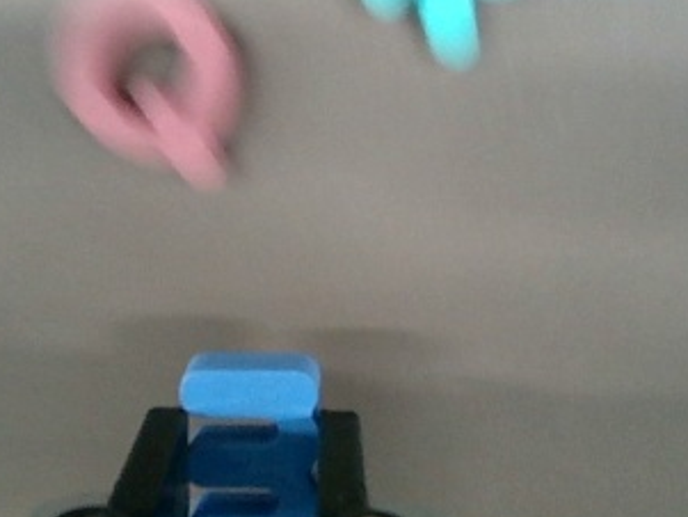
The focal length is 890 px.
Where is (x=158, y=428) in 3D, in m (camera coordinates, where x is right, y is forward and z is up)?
(-0.032, 0.155, -0.029)

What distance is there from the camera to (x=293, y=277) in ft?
0.612

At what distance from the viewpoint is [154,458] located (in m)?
0.145

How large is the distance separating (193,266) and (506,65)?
7.6 cm

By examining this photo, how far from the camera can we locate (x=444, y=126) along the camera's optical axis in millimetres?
176

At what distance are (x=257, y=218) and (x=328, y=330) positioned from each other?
28 mm

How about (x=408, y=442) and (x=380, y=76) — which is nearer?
(x=380, y=76)

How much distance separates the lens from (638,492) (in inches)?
7.85

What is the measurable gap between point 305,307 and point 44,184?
60mm

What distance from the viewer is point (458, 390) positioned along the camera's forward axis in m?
0.193

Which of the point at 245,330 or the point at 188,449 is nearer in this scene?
the point at 188,449

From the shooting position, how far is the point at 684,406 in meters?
0.193

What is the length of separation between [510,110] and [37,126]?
0.315ft

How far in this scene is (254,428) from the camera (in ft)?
0.535

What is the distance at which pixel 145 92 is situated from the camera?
0.573ft

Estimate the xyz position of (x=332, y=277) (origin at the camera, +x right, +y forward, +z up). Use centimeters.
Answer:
(-0.3, 18.6, -0.4)

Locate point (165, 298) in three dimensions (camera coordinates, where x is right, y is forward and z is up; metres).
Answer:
(-0.038, 0.189, -0.008)

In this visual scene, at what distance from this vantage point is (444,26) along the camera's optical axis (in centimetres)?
16.4

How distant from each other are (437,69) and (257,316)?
0.209ft

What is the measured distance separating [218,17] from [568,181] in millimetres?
77

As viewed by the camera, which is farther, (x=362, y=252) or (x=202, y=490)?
(x=362, y=252)
